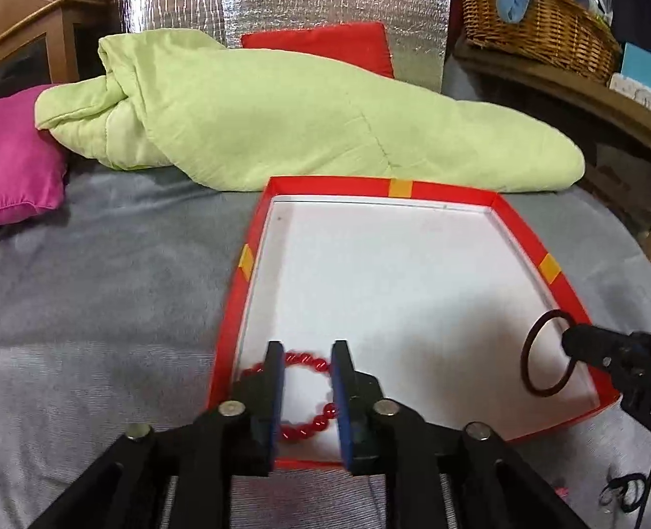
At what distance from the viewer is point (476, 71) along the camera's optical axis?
83.8 centimetres

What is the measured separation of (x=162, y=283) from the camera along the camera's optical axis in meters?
0.23

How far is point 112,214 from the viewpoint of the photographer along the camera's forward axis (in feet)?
1.09

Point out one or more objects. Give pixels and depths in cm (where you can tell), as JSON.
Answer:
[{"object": "red bead bracelet", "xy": [305, 360]}, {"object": "red box", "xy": [399, 189], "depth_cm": 31.7}, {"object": "grey bed cover", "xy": [80, 303], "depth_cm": 20.6}]

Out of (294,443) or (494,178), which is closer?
(294,443)

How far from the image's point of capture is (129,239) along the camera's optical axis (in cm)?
28.1

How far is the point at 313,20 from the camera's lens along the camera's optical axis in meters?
0.68

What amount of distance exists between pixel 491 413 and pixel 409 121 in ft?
1.08

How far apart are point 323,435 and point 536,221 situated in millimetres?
384

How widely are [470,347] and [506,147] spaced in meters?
0.33

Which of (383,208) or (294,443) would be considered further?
(383,208)

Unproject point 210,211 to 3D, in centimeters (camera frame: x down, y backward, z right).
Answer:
(-6.0, -31.9, -12.6)

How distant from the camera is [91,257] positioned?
0.26 m

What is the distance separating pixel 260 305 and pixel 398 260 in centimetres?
12.1

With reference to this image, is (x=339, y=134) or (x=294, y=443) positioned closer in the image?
(x=294, y=443)

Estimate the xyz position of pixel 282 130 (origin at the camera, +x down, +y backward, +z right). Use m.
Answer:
(-0.150, -0.316, -0.047)

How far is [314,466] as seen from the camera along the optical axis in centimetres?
12.3

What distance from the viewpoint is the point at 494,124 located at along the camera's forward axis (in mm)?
373
